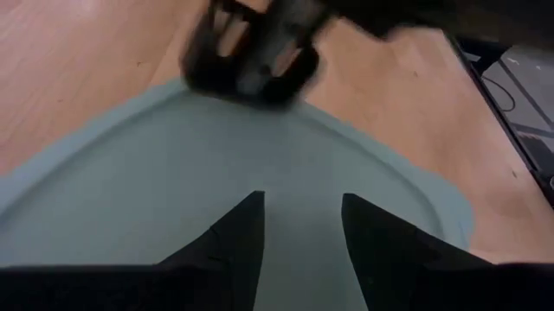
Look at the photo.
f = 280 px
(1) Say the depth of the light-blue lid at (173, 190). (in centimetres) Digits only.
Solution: 12
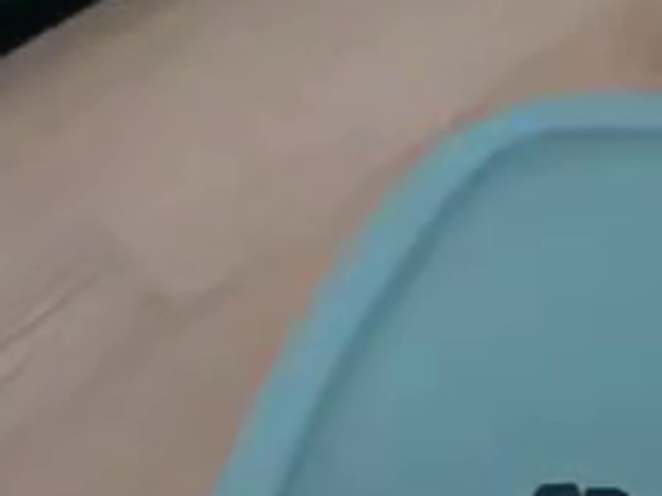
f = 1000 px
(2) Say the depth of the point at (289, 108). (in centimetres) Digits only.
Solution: 32
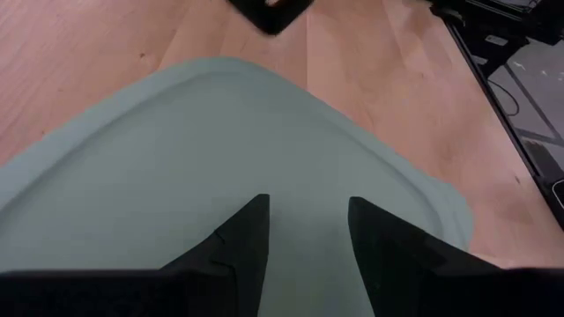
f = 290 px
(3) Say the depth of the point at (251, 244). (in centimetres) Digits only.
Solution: 7
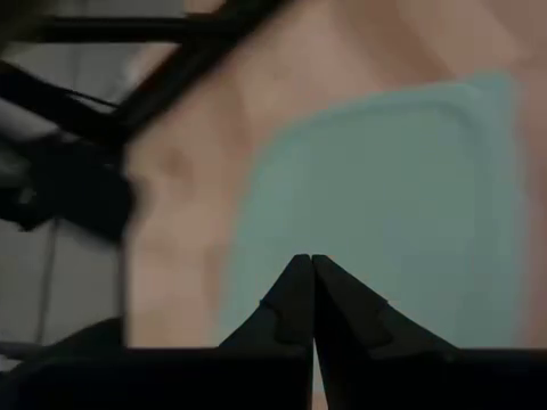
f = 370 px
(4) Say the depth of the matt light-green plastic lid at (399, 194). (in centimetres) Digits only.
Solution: 26
